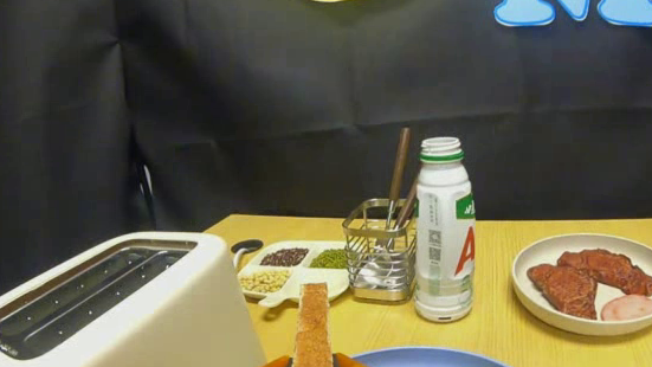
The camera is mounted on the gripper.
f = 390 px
Distance, the white toaster at (98,351) to the white bottle at (444,232)?
(a) 15 cm
(b) 29 cm
(c) 58 cm
Answer:
b
Distance, the point at (639,179) to the point at (421,192)?
(a) 28 cm
(b) 15 cm
(c) 52 cm
(d) 8 cm
Answer:
c
Distance, the point at (462,14) to the point at (381,190)?
(a) 23 cm
(b) 68 cm
(c) 40 cm
Answer:
c
